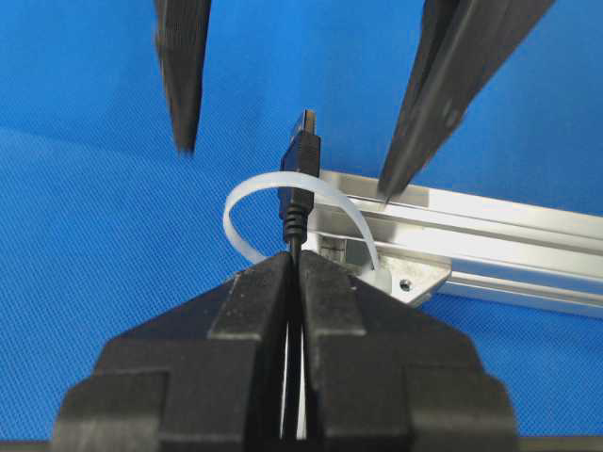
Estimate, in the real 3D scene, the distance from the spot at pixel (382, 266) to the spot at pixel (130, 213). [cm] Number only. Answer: 9.9
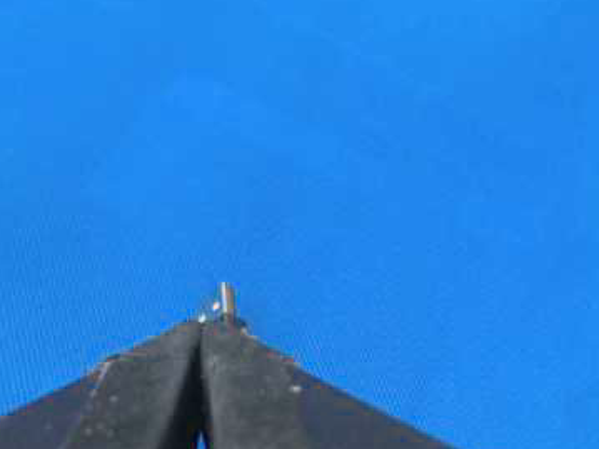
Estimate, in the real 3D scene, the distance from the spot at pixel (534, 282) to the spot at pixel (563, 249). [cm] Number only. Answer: 1.9
